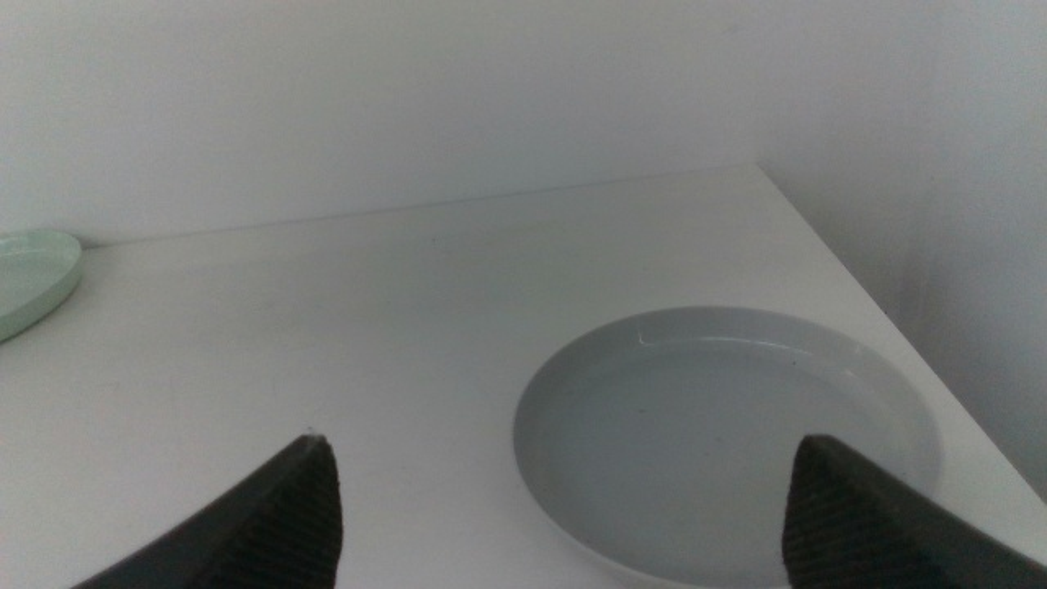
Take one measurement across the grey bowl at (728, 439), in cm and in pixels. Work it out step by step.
Physical size ≈ 18.8 cm
Edge pixels: (512, 437), (940, 458)
Apparent size = √((940 - 512)² + (458 - 437)²) = 429 px
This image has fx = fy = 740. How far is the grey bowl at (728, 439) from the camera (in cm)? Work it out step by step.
Distance = focal length × physical size / apparent size = 740 × 18.8 / 429 = 32.4 cm
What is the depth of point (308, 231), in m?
0.62
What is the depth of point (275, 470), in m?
0.10
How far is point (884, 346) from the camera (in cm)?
40.4
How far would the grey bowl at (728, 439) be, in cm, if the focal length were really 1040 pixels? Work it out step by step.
Distance = focal length × physical size / apparent size = 1040 × 18.8 / 429 = 45.6 cm
